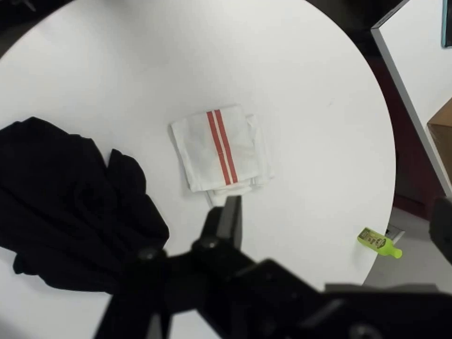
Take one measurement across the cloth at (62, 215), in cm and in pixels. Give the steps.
True size ≈ 22.2 cm
Edge pixels: (39, 275), (92, 140)
Apparent size = sqrt((92 - 39)^2 + (275 - 140)^2) = 145 px
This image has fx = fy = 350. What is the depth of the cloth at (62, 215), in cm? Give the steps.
Depth = focal length * true size / apparent size = 350 * 22.2 / 145 = 53.6 cm
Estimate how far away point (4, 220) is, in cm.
50.1
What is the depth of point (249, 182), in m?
0.69
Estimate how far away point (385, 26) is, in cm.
78.3
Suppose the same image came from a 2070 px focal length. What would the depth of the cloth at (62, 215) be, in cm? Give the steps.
Depth = focal length * true size / apparent size = 2070 * 22.2 / 145 = 316.9 cm
